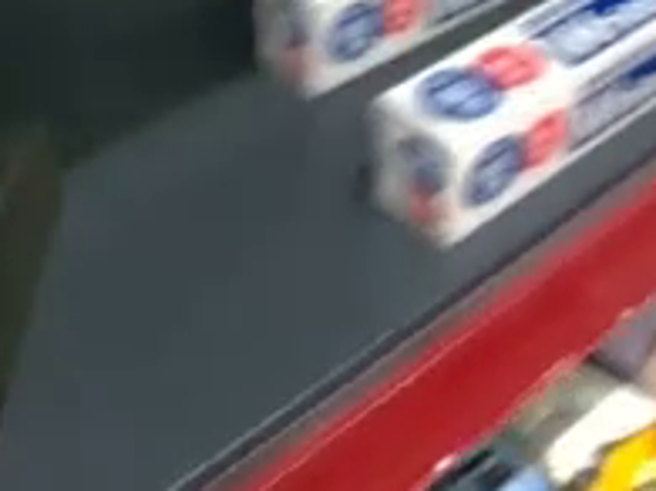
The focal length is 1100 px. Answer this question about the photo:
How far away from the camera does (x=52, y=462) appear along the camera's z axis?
32.4 centimetres

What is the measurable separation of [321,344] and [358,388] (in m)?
0.018

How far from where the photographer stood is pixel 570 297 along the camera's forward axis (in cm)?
37.6

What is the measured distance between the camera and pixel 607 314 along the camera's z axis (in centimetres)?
38.8

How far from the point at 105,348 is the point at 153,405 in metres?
0.031

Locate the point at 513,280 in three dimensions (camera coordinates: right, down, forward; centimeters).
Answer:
(6.2, 1.2, 36.2)

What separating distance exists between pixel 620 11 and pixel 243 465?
0.652ft

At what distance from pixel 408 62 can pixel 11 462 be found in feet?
0.698

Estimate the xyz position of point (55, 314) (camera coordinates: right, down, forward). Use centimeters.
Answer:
(-8.6, 2.2, 36.7)

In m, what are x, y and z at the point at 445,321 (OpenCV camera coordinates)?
(0.038, 0.024, 0.350)

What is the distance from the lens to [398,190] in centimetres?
37.2

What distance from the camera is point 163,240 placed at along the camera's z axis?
0.387 meters

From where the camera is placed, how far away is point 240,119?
1.417 feet

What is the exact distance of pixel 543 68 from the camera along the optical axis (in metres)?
0.359

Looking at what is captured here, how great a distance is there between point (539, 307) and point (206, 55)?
185 mm

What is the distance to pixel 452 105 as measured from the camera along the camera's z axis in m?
0.349

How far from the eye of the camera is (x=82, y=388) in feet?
1.126
